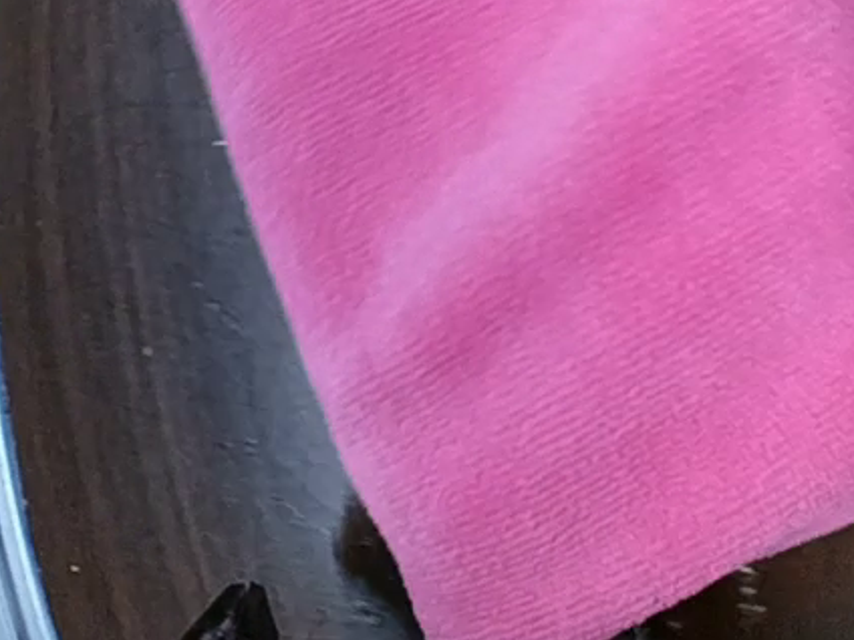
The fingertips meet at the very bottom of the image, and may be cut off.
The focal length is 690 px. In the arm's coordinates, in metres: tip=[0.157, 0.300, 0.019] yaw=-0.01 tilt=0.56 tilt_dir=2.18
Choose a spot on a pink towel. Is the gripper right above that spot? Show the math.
Pink towel: pixel (631, 95)
Where the gripper would land: (425, 618)
Offset right in the picture ≈ 0.030 m
Offset up in the picture ≈ 0.073 m
Picture right, in the arm's axes = (cos(yaw), sin(yaw)) = (cos(-0.01), sin(-0.01)) = (1.000, -0.010)
Picture up, in the arm's axes = (-sin(yaw), cos(yaw)) = (0.010, 1.000)
Move = offset right × picture right + offset up × picture up = 0.030 × (1.000, -0.010) + 0.073 × (0.010, 1.000) = (0.031, 0.073) m
New position = tip + move = (0.157, 0.300) + (0.031, 0.073) = (0.188, 0.373) m
Length of the move = √(0.031² + 0.073²) = 0.079 m
Lined up (within 0.02 m)? 0.079 ≥ 0.02, so no
